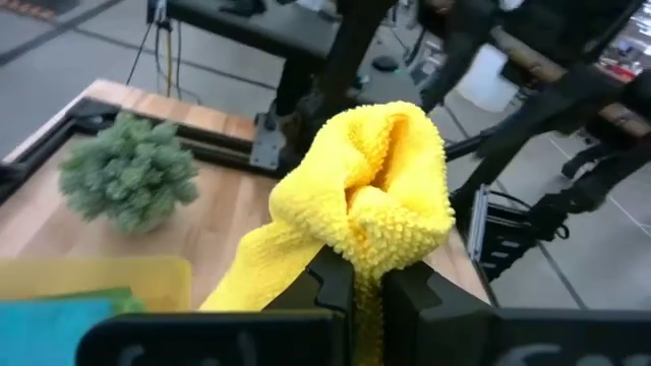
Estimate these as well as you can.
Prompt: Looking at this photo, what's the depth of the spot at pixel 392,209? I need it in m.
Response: 0.081 m.

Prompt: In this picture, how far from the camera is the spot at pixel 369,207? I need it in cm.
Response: 8.3 cm.

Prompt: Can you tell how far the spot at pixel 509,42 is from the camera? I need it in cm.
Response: 22.8 cm.

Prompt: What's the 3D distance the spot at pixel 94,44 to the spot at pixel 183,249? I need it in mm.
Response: 2438 mm.

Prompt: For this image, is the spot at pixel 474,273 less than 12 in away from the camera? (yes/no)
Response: No.

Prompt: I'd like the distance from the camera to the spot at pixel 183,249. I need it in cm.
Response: 43.7 cm.

